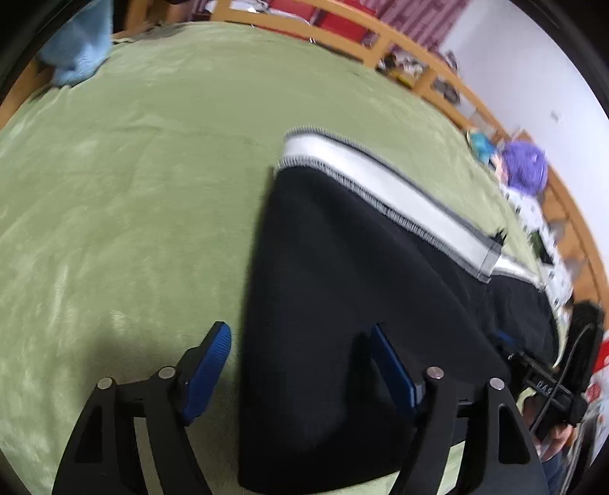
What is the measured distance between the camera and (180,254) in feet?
0.407

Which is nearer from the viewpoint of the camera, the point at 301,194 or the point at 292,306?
the point at 292,306

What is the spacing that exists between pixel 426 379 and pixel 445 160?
1.882 feet

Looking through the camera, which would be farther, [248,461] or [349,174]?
[349,174]

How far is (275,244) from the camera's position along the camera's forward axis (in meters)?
0.138

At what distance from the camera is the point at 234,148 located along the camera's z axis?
0.606ft

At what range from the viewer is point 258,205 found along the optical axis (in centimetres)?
16.4

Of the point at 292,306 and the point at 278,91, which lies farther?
the point at 278,91

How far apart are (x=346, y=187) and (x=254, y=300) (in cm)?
10.1

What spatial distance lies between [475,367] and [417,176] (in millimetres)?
281

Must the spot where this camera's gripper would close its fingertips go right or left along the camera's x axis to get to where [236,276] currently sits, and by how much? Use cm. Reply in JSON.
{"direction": "left", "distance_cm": 3.8}

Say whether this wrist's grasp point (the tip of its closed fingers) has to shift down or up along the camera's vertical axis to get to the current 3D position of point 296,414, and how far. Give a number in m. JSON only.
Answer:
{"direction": "down", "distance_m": 0.034}

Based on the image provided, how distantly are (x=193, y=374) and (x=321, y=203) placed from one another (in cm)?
12.2

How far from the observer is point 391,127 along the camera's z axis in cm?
39.0

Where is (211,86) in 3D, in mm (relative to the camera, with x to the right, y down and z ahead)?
(-125, -244, 233)

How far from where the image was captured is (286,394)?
96 mm

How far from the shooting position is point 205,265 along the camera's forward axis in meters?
0.127

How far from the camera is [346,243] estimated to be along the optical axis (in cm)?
14.5

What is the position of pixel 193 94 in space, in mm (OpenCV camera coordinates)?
(-137, -213, 211)

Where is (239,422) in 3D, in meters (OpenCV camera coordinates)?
(-0.031, 0.078, 0.093)

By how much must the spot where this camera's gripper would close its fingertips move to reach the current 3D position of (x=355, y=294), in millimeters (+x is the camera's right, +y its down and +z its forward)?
(31, -18, 5)

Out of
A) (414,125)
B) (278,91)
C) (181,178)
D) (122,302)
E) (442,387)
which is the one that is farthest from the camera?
(414,125)

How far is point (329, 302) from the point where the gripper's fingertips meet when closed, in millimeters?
21

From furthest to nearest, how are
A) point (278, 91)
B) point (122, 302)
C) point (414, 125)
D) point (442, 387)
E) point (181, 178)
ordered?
point (414, 125) → point (278, 91) → point (181, 178) → point (122, 302) → point (442, 387)

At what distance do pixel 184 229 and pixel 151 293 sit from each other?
4.6cm

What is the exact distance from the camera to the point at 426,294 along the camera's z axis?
0.483 feet

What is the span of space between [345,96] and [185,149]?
1.260 ft
